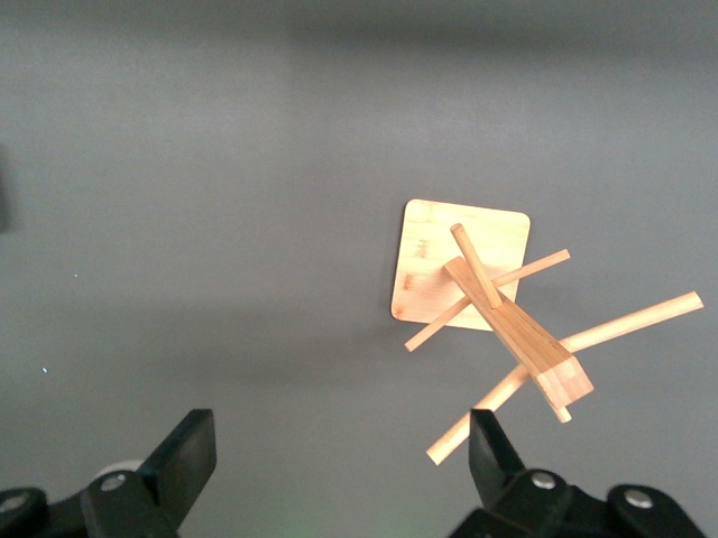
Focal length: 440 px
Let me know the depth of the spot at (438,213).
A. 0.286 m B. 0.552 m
B.
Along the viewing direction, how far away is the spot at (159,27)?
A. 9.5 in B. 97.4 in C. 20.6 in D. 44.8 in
C.
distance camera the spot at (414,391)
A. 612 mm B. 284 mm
A.
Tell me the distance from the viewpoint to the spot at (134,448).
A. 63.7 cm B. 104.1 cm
A.
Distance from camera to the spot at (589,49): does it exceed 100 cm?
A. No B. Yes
A.
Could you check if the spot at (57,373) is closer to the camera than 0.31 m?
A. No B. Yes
A.
